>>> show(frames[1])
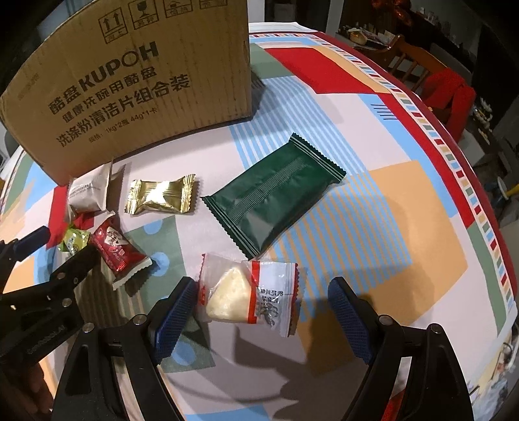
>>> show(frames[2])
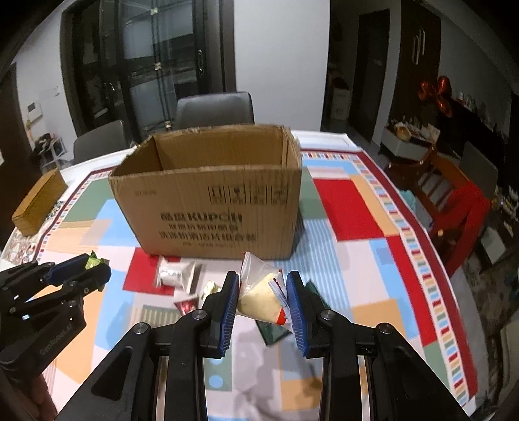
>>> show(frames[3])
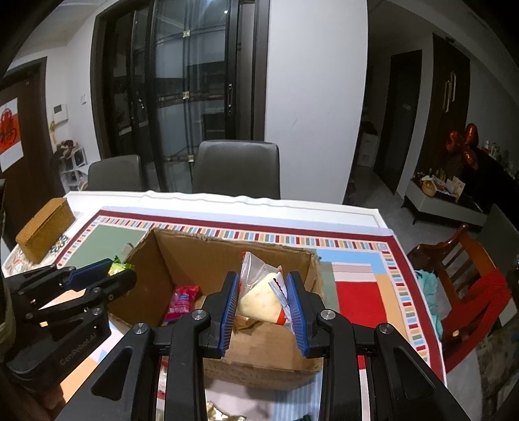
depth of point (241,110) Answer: 1175 mm
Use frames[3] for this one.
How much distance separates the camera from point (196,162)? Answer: 834 mm
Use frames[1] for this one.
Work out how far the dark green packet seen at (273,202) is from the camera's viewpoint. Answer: 128 mm
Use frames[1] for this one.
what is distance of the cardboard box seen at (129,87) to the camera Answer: 95 mm
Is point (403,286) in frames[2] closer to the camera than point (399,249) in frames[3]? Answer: Yes
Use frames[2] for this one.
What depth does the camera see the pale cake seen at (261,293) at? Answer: 115 mm
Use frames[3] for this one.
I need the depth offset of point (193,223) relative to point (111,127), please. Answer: -841 mm
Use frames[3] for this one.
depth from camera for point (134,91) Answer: 1139 mm
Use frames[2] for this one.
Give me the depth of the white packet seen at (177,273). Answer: 247 mm
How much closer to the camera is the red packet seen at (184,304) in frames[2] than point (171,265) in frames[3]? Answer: 71 mm
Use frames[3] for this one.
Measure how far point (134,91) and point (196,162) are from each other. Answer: 1167 mm
